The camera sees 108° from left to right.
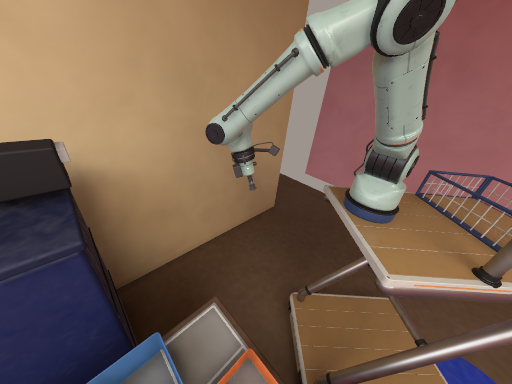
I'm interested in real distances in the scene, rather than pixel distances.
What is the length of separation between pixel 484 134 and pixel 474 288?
236.8cm

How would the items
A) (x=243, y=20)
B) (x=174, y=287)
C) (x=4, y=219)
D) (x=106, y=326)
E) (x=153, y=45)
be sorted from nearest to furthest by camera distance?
1. (x=4, y=219)
2. (x=106, y=326)
3. (x=153, y=45)
4. (x=243, y=20)
5. (x=174, y=287)

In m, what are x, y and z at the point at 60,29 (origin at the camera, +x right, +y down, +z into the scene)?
(-0.727, -0.604, 0.694)

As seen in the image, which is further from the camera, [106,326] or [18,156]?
[106,326]

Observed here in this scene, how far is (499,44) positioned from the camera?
1.638 meters

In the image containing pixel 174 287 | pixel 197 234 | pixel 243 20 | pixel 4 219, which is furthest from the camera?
pixel 197 234

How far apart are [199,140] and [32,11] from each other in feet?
2.590

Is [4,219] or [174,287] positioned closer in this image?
[4,219]

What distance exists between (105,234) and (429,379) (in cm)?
188.8

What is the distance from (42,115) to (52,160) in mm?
433

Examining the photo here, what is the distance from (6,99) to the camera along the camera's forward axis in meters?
0.675

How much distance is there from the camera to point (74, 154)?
863 mm

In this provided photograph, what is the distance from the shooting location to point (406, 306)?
4.581 feet

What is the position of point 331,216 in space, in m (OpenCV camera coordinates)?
(0.938, 0.304, 2.319)

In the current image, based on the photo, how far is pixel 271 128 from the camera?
1.748 m

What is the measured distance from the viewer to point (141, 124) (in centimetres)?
100.1

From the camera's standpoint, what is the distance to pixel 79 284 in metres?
0.473

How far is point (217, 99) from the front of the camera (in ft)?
4.095

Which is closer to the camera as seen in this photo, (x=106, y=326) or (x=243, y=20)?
(x=106, y=326)

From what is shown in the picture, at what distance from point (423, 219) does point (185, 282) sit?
1.461m

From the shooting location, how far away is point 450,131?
78.60 inches

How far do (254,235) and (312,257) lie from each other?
58.8 cm

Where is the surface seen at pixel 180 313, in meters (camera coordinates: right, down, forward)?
(-0.490, 0.788, 1.212)
